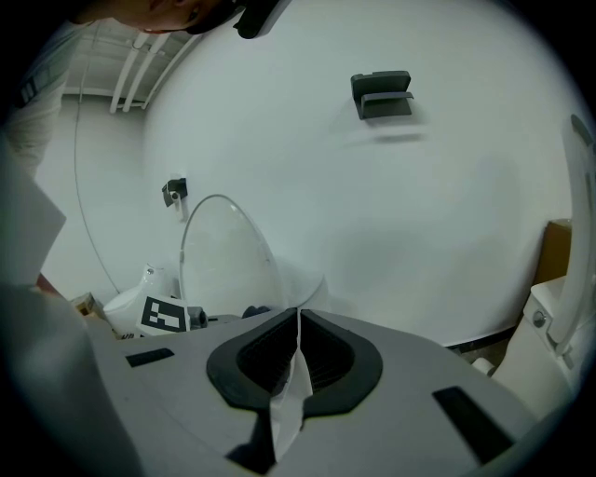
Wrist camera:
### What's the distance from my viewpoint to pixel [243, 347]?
Pixel [243, 347] sits about 5.7 cm away.

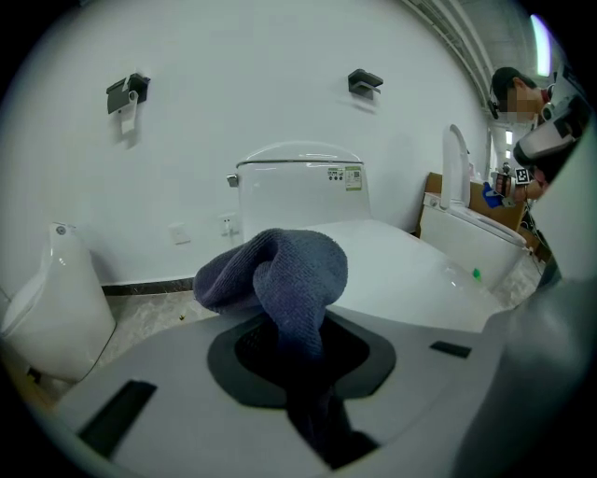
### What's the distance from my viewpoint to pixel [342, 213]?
Pixel [342, 213] sits about 40.4 cm away.

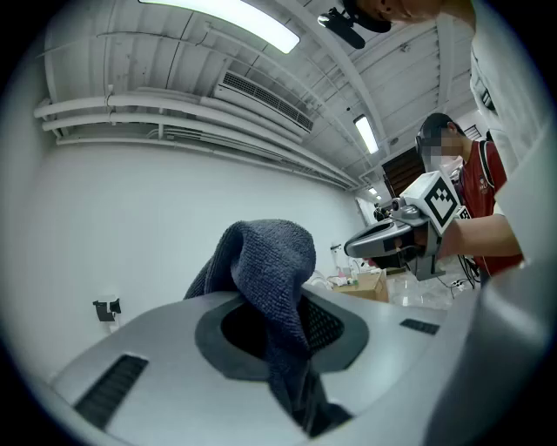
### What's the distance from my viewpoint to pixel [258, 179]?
Pixel [258, 179] sits about 173.6 cm away.

